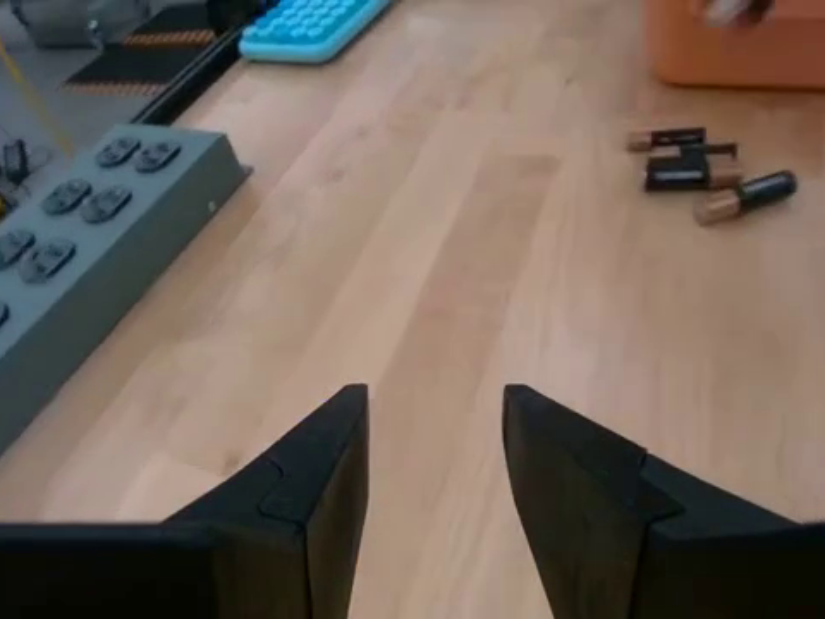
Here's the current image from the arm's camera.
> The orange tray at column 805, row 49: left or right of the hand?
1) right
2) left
1
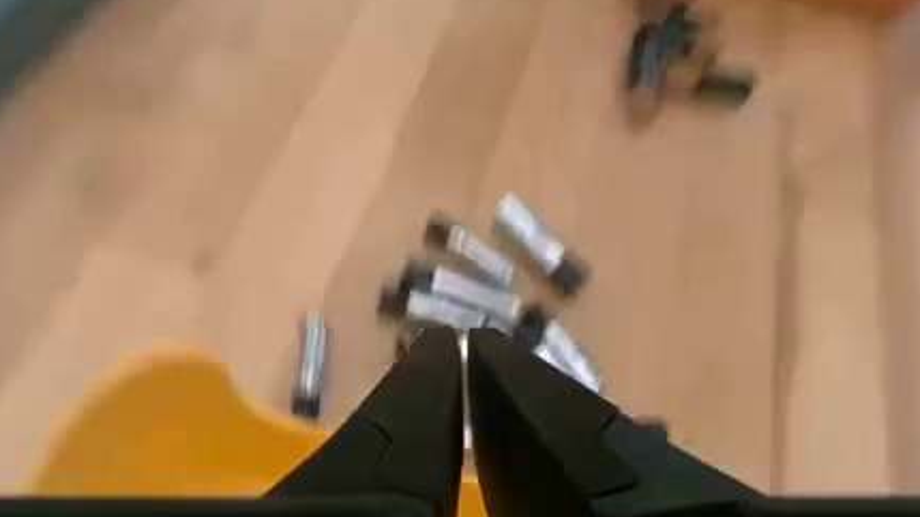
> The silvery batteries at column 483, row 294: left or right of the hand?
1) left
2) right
2
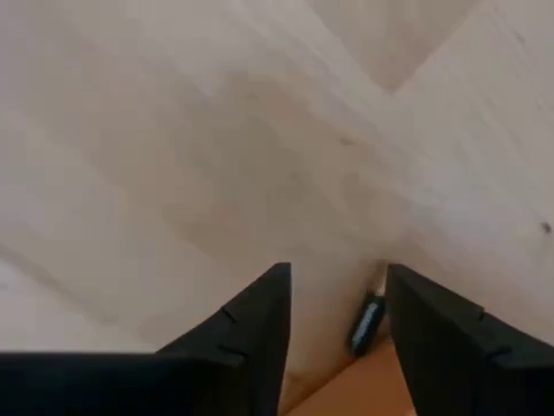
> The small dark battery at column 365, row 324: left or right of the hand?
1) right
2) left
1
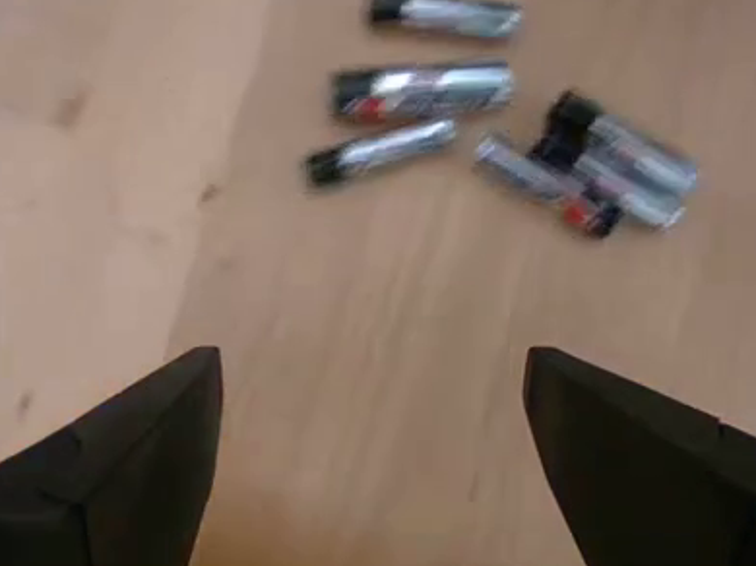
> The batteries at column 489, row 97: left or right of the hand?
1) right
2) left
1
